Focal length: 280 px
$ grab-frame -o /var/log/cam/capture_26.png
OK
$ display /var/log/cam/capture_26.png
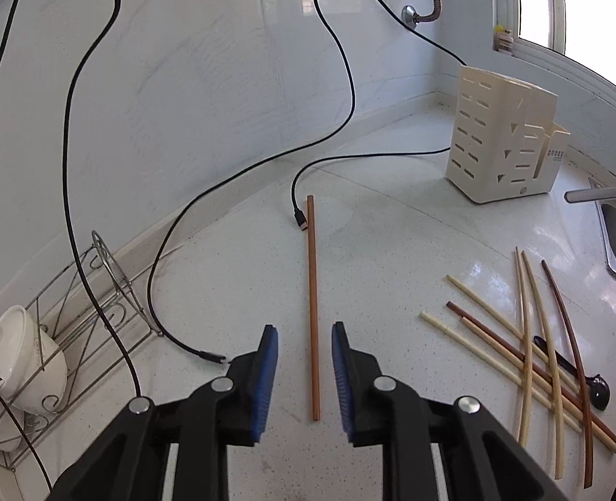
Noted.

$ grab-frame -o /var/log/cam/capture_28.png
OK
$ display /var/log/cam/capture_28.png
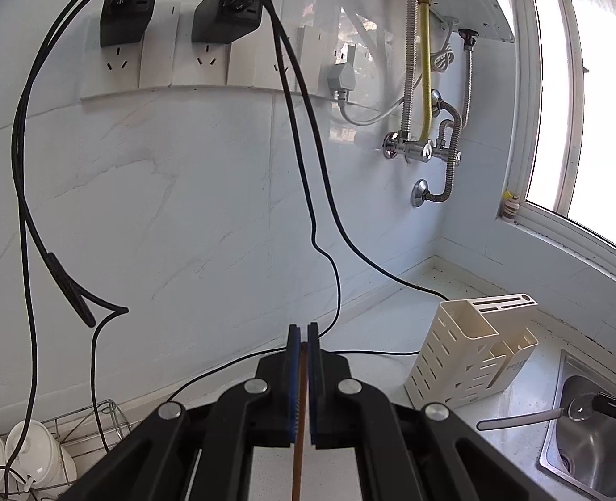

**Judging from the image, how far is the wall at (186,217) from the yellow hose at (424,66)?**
42.7 cm.

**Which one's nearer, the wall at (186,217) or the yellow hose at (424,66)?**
The wall.

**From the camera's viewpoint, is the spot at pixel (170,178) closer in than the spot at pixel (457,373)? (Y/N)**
Y.

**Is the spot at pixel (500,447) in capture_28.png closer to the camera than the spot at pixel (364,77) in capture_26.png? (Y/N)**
Y.

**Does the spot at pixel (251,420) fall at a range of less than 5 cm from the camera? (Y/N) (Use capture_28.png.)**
N.

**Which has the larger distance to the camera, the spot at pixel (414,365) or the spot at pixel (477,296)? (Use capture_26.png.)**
The spot at pixel (477,296).

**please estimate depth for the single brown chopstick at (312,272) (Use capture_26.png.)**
25.3 cm.

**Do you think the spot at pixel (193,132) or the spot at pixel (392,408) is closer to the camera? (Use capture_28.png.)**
The spot at pixel (392,408).

